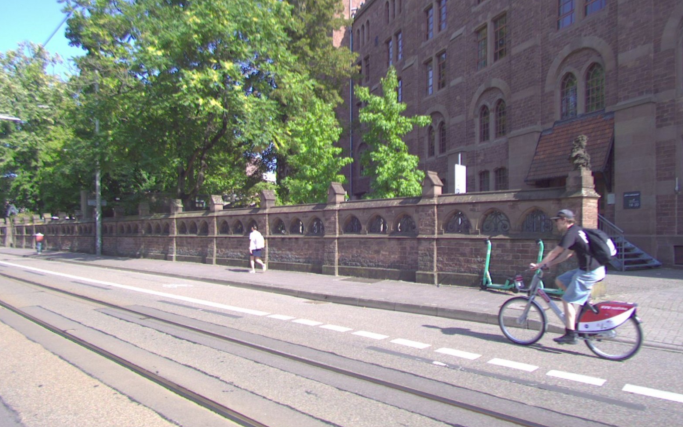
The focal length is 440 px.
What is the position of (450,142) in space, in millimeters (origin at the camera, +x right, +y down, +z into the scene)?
(6421, -4026, 25677)

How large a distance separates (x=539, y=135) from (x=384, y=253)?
11.7 metres

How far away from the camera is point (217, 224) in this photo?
18.3 metres

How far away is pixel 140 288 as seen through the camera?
39.6ft

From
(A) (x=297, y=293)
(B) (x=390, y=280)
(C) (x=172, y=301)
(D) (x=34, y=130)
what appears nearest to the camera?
(C) (x=172, y=301)

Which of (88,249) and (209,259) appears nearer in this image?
(209,259)

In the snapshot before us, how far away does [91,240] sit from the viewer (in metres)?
27.9

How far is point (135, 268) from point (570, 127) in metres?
19.3

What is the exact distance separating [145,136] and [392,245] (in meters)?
16.9

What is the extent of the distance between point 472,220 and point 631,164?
9027 mm

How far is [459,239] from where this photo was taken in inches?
424

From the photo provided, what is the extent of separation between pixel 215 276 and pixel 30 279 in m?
6.49

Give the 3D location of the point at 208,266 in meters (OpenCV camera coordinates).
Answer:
(-5.40, 2.12, 17.77)

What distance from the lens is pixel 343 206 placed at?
13.5 m

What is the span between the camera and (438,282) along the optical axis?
1105 cm

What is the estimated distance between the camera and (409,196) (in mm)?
11992

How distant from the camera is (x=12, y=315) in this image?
813 cm

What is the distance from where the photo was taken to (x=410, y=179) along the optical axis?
14.3m

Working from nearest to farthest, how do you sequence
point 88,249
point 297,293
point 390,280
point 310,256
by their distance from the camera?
point 297,293, point 390,280, point 310,256, point 88,249

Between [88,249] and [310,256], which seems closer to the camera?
[310,256]

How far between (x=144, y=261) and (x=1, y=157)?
33710 mm

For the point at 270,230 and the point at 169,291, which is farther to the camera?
the point at 270,230

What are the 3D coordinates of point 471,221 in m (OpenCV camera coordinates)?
(3.22, 0.20, 10.74)
